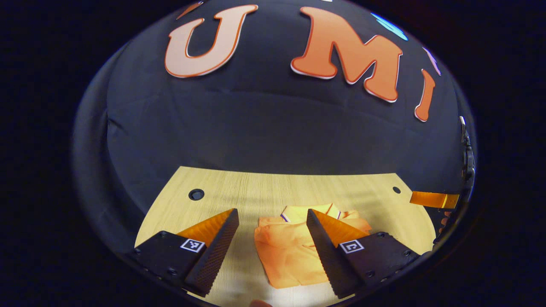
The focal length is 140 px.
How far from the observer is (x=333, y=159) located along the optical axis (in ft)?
1.493

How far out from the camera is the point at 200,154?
17.68 inches

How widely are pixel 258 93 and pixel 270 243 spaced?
0.427m

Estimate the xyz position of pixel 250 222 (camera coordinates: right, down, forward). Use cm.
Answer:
(-6.0, 20.3, 32.9)

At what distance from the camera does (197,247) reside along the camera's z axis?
2.49 inches

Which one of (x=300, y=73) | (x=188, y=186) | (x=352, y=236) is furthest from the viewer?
(x=188, y=186)

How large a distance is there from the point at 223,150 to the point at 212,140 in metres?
0.056

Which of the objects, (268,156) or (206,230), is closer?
(206,230)

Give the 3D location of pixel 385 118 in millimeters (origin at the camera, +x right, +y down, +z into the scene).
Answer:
(397, -153, 335)

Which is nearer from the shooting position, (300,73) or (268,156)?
(300,73)

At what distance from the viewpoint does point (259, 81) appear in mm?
292

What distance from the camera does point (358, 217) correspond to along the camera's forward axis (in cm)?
34.1

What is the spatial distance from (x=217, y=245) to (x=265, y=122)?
1.153 feet

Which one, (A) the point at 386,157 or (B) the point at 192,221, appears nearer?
(B) the point at 192,221

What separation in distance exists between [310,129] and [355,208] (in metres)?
0.344

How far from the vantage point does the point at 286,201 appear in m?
0.408

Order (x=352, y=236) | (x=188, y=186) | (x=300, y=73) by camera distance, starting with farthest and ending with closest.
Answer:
(x=188, y=186), (x=300, y=73), (x=352, y=236)

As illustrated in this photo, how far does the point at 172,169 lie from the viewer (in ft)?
1.539

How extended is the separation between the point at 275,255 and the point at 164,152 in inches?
21.46

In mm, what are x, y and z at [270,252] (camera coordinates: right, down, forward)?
(-5, 254, 245)

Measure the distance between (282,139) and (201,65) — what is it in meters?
0.341

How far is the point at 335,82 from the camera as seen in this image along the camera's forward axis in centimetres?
28.8

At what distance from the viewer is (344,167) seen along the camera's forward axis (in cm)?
48.5
